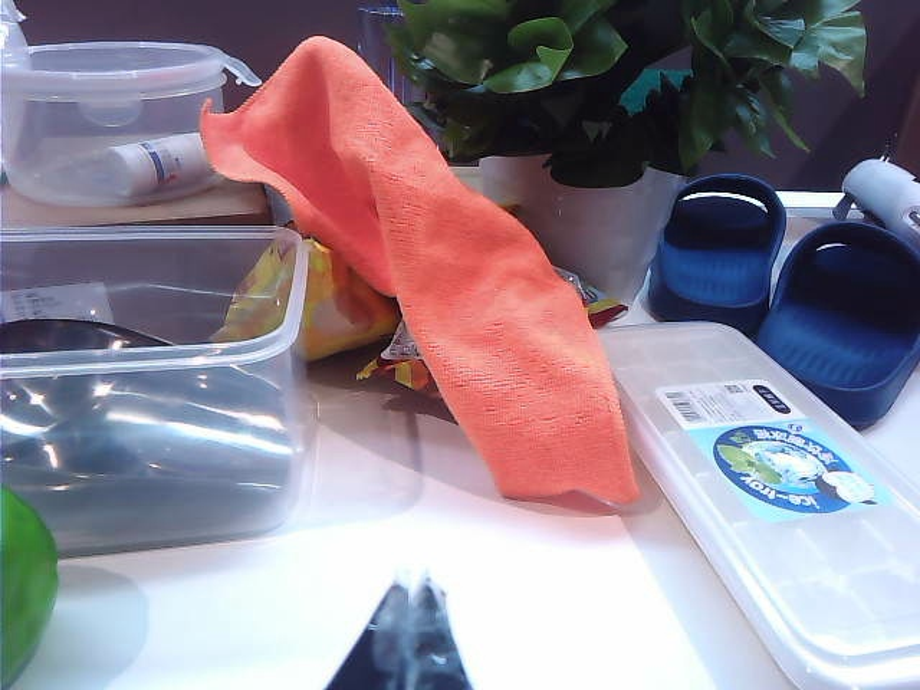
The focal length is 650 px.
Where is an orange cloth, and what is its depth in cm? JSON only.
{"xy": [460, 288], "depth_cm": 33.5}
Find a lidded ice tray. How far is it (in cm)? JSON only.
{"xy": [762, 490], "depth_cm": 29.4}
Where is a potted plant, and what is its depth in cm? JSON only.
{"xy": [604, 86], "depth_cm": 35.0}
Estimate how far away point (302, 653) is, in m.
0.25
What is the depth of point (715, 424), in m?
0.34
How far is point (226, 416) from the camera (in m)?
0.28
